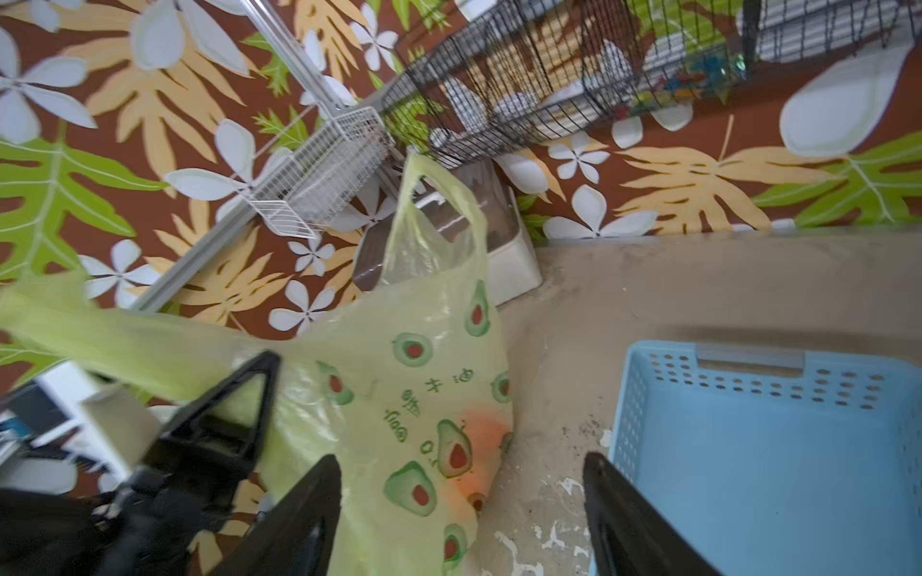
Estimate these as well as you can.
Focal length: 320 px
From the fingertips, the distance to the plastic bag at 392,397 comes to 224 mm.
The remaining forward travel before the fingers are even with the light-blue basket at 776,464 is 151 mm.
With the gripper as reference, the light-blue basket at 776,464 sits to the right.
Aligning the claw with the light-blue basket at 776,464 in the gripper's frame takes 310 mm right and 199 mm down.
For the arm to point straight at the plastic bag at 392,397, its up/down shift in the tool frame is 135 mm down.
